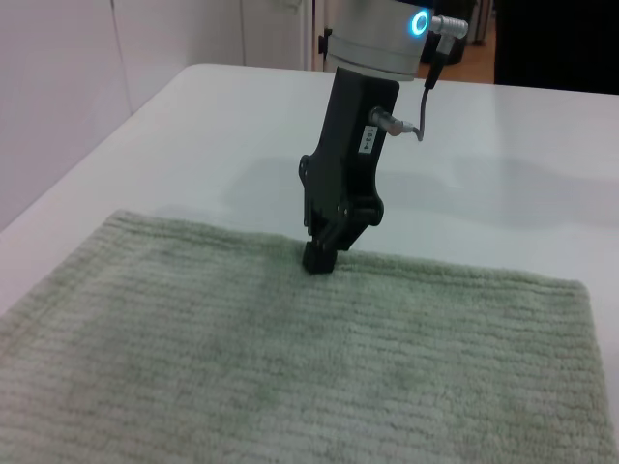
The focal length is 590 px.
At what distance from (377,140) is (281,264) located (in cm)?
11.3

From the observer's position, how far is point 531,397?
308 mm

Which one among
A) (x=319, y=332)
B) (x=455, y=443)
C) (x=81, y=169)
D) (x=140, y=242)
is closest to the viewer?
(x=455, y=443)

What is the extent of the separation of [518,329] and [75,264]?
11.27 inches

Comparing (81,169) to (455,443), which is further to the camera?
(81,169)

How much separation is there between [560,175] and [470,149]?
3.11 inches

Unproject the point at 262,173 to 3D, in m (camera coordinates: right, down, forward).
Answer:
(-0.035, -0.052, 0.507)

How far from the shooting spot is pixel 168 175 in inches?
19.98

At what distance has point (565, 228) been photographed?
0.430 m

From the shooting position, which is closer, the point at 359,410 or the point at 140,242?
the point at 359,410

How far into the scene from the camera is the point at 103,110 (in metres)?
0.553

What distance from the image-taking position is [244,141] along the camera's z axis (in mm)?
557

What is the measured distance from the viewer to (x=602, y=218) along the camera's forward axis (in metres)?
0.440

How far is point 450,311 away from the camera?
36.1cm

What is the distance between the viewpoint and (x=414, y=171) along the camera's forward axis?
1.650 ft

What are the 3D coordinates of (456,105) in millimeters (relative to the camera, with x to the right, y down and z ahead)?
(158, -132, 610)

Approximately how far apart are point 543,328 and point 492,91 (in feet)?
1.191

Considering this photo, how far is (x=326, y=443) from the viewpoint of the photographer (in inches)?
11.35

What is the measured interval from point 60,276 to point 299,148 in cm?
24.4

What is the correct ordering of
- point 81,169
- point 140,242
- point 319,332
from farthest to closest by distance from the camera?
point 81,169 > point 140,242 > point 319,332

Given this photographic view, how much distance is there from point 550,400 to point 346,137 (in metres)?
0.177

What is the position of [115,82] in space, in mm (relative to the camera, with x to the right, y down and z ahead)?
(-180, -145, 568)

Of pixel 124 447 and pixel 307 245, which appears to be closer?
pixel 124 447
